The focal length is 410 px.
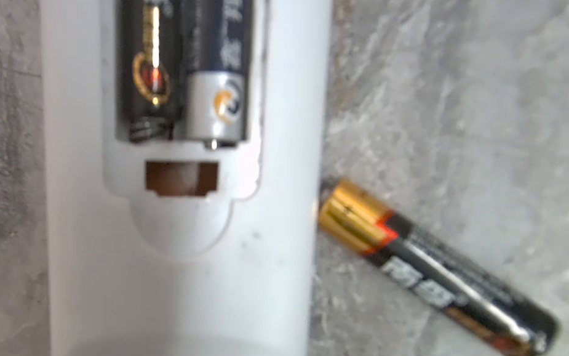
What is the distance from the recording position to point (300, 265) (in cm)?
7.4

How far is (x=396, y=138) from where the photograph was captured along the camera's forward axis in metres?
0.089

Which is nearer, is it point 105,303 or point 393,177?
point 105,303

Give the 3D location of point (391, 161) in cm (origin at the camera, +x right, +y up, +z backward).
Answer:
(1.9, 0.2, -9.0)

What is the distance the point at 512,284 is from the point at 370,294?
24mm

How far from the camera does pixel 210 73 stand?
0.067 m

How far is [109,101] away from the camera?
2.52 inches

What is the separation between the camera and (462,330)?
90 millimetres

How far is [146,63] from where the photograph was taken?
0.212 ft

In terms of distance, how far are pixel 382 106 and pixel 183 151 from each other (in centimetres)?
4.1

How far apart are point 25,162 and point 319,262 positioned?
7.7cm

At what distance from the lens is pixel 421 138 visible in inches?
3.50

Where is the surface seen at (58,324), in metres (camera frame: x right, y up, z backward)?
(-0.040, -0.024, -0.064)

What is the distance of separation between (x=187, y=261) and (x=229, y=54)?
1.24 inches

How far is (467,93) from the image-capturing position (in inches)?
3.46

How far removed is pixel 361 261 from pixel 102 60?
2.44 inches

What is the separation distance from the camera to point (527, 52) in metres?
0.087

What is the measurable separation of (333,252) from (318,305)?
1.1 cm

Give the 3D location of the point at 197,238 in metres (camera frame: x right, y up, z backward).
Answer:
(-0.015, -0.009, -0.067)

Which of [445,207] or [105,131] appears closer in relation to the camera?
[105,131]

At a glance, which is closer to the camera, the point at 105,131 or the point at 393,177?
the point at 105,131
